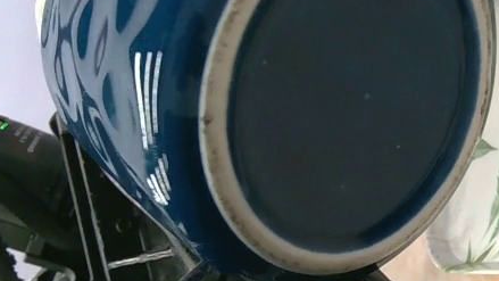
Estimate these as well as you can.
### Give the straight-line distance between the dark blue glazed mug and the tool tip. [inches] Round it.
3 inches

